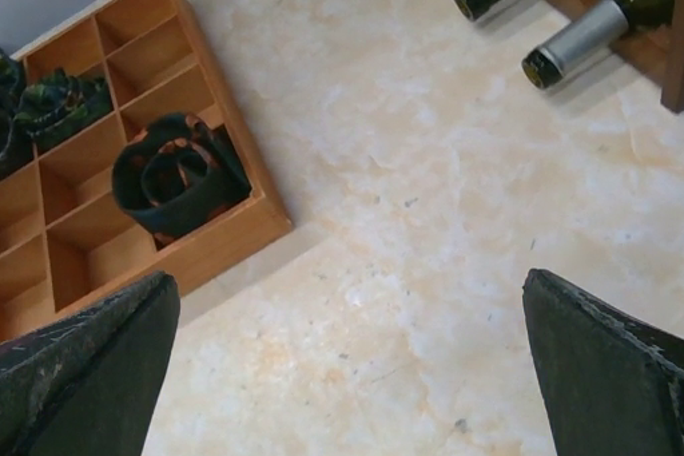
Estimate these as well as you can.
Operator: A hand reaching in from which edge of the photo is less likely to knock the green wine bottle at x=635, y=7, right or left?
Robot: Left.
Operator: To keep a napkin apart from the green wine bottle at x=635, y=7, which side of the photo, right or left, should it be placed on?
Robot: Left.
